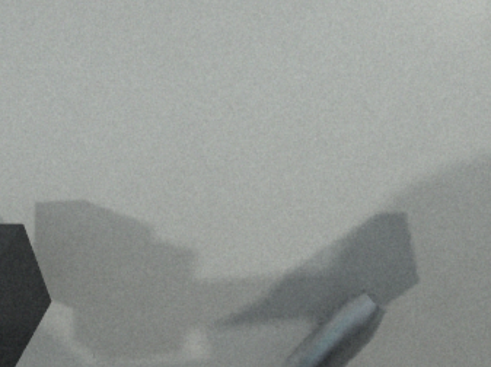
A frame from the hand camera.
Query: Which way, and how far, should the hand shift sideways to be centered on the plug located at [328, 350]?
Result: Right: 0.4 in
